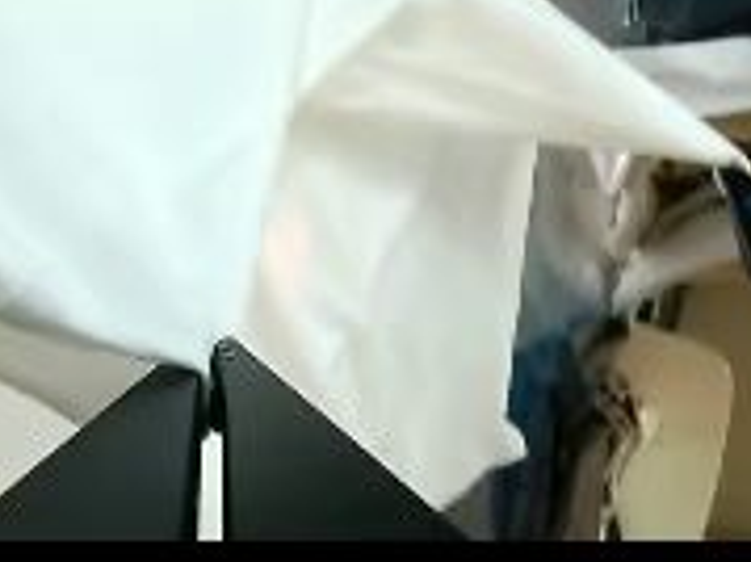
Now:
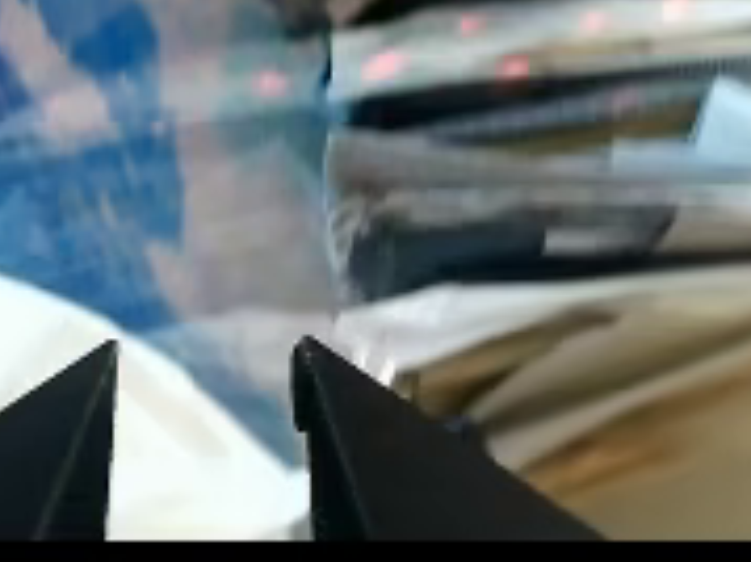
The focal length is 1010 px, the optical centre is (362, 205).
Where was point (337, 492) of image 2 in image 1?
on the gripper
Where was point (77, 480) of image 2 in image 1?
on the gripper
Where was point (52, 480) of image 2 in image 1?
on the gripper
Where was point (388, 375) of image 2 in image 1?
[664, 133]
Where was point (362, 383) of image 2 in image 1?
on the gripper
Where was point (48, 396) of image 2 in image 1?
on the gripper
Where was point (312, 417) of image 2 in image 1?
on the gripper
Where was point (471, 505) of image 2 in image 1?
on the gripper
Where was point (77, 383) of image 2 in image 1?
on the gripper
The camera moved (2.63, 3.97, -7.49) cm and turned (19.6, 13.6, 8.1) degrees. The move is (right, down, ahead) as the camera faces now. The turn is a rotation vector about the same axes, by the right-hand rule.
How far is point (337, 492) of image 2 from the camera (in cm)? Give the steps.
In image 1: it moves with the camera, so can't triangulate
Depth ≈ 13.2 cm
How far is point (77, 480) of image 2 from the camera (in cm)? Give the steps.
In image 1: it moves with the camera, so can't triangulate
Depth ≈ 12.8 cm
